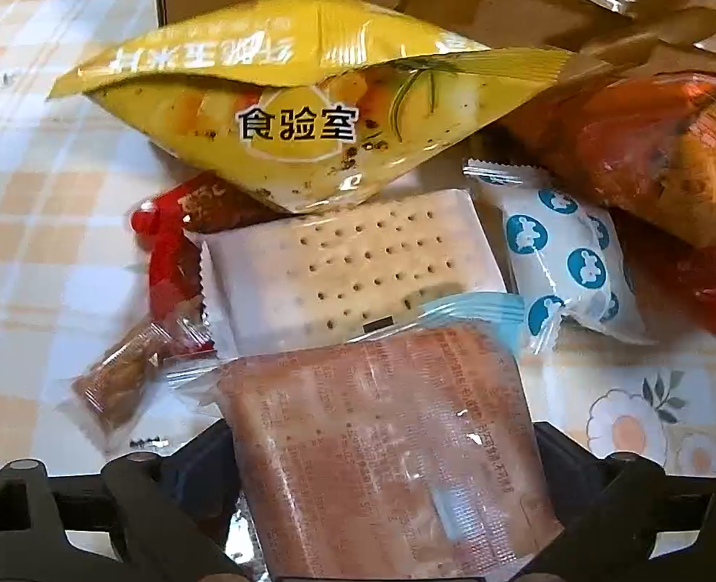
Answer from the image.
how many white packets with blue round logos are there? There is one white packet with blue round logos.
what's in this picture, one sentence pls A gripper's view of assorted packaged snacks on a checked, flowered tablecloth, with a pinkish-brown clear-wrapped pack between the jaws.
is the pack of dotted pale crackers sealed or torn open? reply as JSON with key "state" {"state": "sealed"}
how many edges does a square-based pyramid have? eight edges
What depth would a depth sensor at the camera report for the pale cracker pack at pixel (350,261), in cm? The camera sees the pale cracker pack at pixel (350,261) at a depth of 17.4 centimetres.
